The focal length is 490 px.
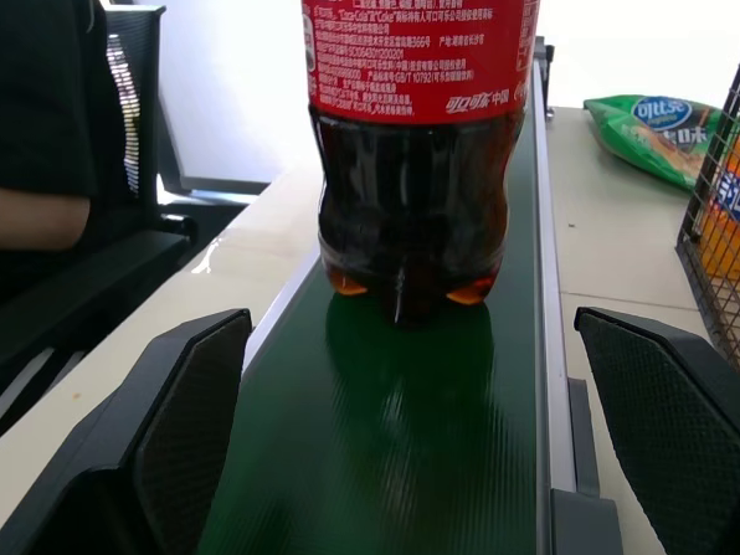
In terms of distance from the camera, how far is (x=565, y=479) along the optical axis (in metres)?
0.11

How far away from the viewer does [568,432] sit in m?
0.12

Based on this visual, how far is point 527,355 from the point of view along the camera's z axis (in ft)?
0.46

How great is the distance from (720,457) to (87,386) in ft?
0.85

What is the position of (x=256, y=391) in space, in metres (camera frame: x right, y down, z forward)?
(-0.030, 0.031, 0.131)

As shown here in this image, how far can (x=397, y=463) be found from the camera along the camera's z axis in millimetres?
111

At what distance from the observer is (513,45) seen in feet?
0.39

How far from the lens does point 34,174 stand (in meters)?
0.45

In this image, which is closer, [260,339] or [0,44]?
[260,339]

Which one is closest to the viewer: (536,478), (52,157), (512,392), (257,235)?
(536,478)

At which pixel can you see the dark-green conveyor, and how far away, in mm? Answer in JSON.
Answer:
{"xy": [383, 447], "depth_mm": 115}

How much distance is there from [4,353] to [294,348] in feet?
1.21

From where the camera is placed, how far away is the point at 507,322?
153 millimetres

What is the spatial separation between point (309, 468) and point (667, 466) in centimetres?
7.2

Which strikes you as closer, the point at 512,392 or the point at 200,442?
the point at 200,442

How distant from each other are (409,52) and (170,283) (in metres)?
0.26

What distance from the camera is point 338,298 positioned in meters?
0.17

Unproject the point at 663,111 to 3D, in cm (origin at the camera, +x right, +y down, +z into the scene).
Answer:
(28.4, -16.1, 46.8)
